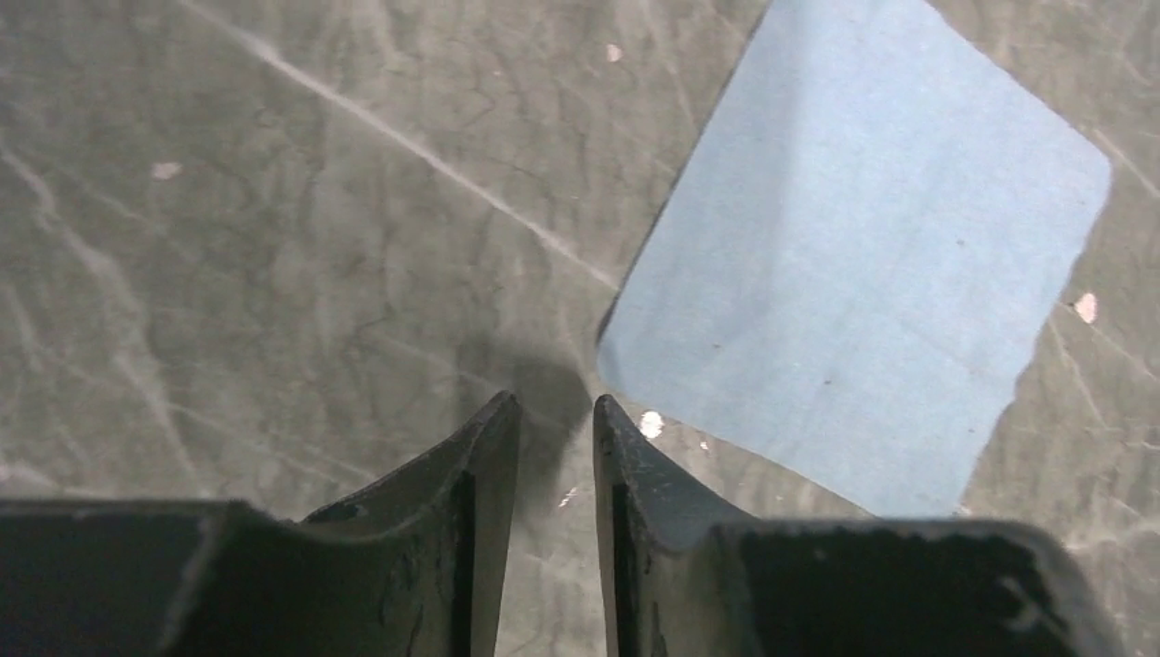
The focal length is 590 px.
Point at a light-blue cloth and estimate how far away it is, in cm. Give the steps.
Location: (847, 279)
Edge pixels: (762, 453), (969, 44)
Size in pixels = √((969 − 762)² + (453 − 44)²) = 458 px
Actual size ≈ 13.9 cm
Depth = focal length × actual size / size in pixels = 590 × 13.9 / 458 = 17.9 cm
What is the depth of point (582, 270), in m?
0.154
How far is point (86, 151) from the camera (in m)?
0.125
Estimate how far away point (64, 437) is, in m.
0.130
